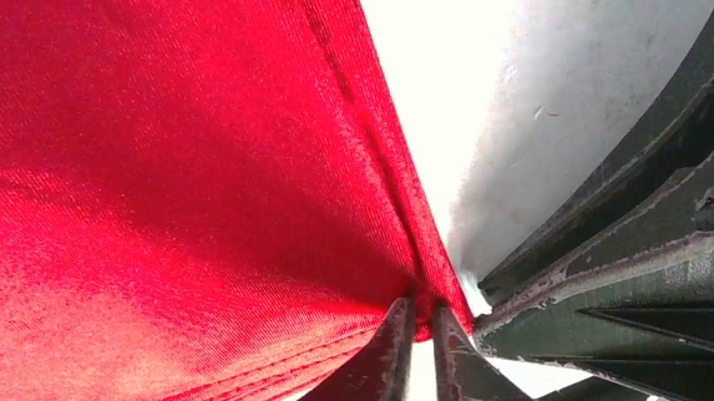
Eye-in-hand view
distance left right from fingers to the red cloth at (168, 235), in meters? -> 0.057 metres left
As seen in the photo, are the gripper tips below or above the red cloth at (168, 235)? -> below
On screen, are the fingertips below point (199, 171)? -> yes
